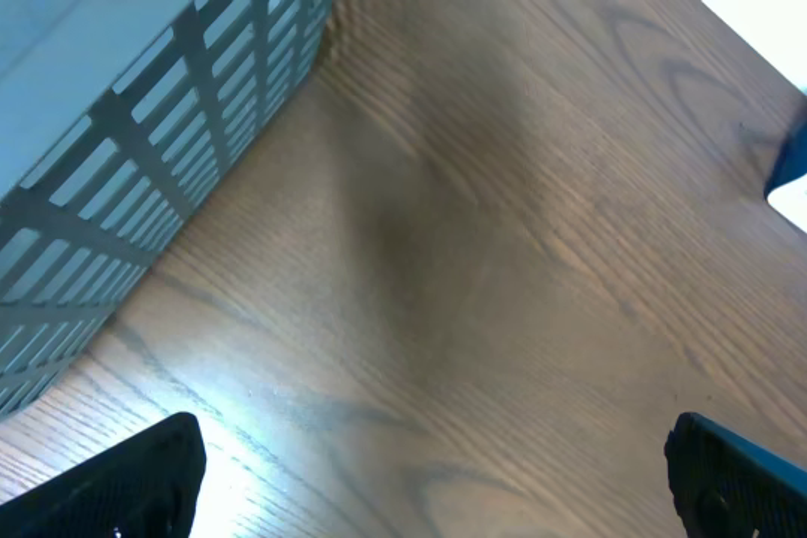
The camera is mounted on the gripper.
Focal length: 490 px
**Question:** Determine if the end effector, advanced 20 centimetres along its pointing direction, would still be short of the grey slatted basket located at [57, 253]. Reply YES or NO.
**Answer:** NO

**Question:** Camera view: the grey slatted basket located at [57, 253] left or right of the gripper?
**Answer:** left

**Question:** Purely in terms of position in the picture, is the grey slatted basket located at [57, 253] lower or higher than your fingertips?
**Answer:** higher

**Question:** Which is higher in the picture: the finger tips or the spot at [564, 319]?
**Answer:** the spot at [564, 319]

